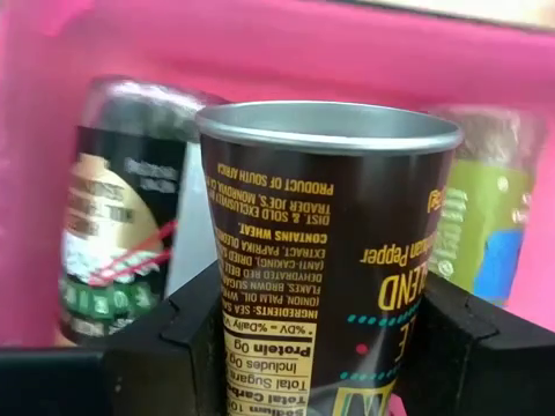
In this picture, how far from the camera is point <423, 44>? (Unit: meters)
about 0.109 m
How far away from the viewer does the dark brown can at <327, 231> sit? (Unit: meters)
about 0.063 m
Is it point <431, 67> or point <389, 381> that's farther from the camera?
point <431, 67>
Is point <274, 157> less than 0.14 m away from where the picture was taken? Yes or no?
yes
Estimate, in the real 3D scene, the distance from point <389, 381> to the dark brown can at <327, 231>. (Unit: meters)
about 0.036 m
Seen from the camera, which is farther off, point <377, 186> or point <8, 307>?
point <8, 307>
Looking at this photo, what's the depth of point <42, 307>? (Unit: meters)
about 0.133 m
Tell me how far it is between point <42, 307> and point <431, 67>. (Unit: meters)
about 0.156 m
